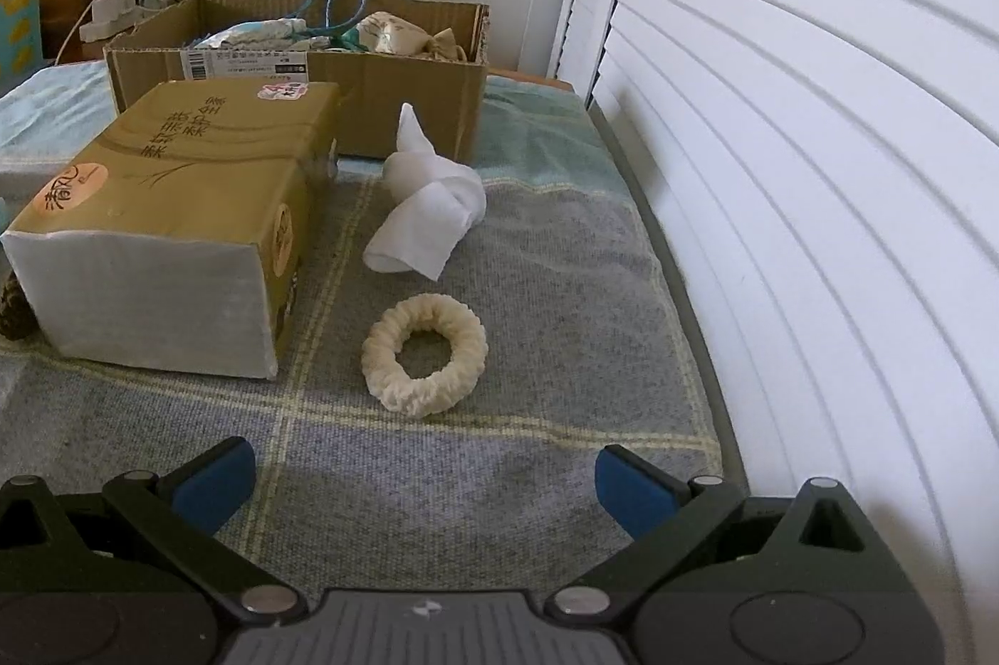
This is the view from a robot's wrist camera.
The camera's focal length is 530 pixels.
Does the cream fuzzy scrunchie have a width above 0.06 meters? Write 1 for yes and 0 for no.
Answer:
0
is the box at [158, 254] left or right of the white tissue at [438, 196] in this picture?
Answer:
left
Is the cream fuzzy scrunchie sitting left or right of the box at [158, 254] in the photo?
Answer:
right
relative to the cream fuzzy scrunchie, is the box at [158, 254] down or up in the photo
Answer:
up
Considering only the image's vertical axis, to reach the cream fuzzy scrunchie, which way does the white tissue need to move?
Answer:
down
